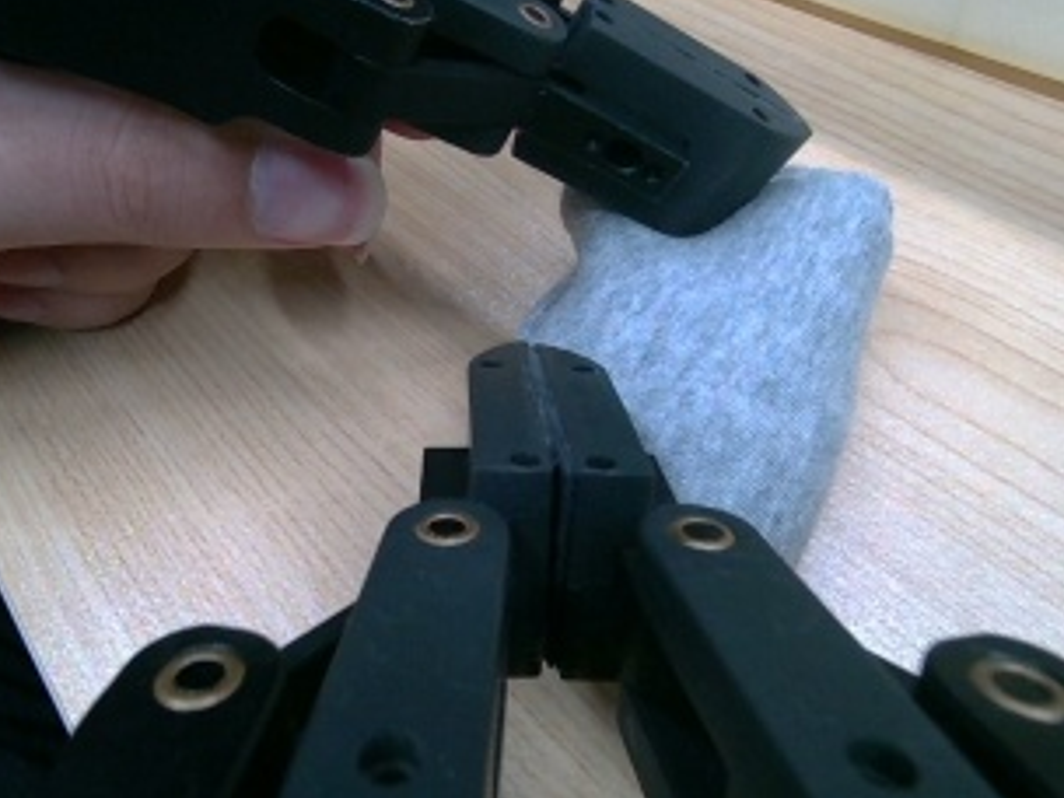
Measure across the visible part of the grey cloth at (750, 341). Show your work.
Real size ≈ 3.9 cm
Edge pixels: (568, 280), (857, 377)
Size in pixels = √((857 - 568)² + (377 - 280)²) = 305 px
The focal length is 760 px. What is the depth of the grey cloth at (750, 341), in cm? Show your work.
Distance = focal length · real size / size in pixels = 760 · 3.9 / 305 = 9.7 cm
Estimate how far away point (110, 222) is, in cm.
11.2
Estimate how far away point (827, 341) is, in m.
0.094
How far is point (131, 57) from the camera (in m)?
0.093
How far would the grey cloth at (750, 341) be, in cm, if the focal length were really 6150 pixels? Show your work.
Distance = focal length · real size / size in pixels = 6150 · 3.9 / 305 = 78.6 cm
